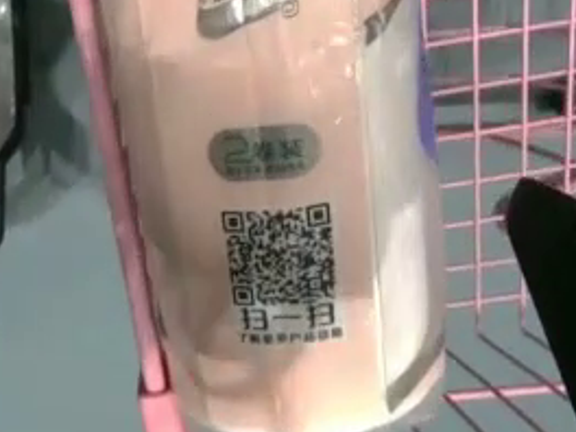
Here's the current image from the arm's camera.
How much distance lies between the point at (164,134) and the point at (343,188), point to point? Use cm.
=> 4.6 cm
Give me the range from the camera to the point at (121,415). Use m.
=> 0.953 m
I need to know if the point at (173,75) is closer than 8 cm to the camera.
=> nope
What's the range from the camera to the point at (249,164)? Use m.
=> 0.173 m
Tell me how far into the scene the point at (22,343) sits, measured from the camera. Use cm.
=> 88.2 cm
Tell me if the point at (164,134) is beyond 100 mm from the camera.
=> yep
